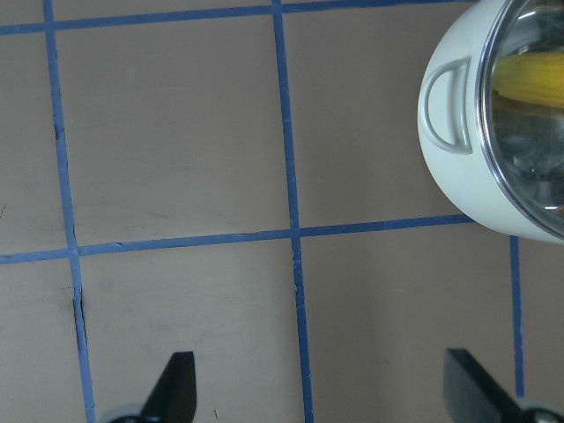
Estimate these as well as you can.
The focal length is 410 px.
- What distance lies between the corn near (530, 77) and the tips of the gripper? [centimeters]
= 32.8
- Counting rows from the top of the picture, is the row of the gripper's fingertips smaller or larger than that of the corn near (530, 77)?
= larger
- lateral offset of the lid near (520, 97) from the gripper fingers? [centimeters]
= 20.2 to the right
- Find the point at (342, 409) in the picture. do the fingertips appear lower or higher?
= higher
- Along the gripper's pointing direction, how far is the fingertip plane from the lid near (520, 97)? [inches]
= 8.8
